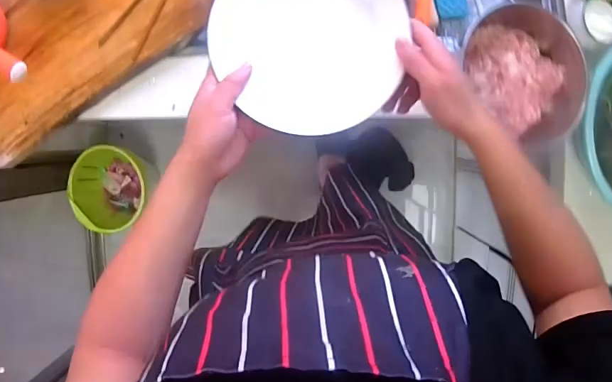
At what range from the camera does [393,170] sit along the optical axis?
56.59 inches

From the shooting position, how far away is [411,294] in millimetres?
287

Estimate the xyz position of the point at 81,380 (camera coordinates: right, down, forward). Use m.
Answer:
(-0.185, 0.167, 0.309)

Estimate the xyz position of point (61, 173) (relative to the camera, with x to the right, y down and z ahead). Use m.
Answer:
(-0.759, -0.031, 1.207)

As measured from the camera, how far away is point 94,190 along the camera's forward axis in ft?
4.164

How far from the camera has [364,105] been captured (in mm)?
417

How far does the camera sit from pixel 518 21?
0.638m

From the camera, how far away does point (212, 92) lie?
16.11 inches

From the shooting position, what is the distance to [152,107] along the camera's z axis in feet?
2.241

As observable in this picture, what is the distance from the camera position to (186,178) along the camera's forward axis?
1.319ft

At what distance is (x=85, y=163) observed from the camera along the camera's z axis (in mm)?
1243

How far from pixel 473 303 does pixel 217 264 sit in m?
0.406

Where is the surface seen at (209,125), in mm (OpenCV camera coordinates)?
(-92, -61, 404)
